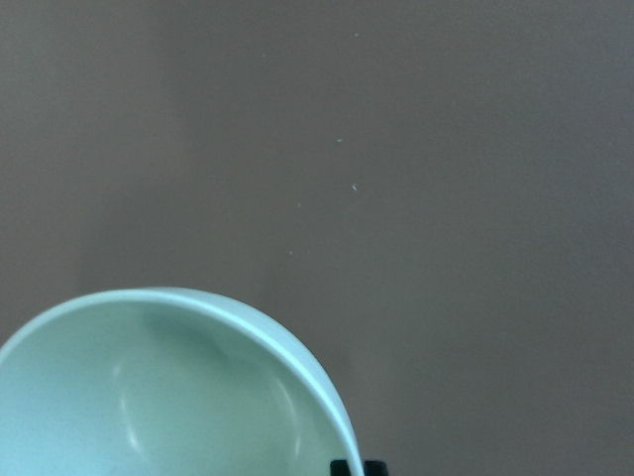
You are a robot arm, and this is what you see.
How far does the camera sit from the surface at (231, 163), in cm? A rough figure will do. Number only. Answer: 22
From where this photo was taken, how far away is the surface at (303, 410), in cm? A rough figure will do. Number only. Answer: 19
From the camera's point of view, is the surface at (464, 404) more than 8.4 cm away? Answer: yes
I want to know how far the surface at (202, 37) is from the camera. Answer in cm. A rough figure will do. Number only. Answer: 22
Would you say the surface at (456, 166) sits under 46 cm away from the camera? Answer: yes
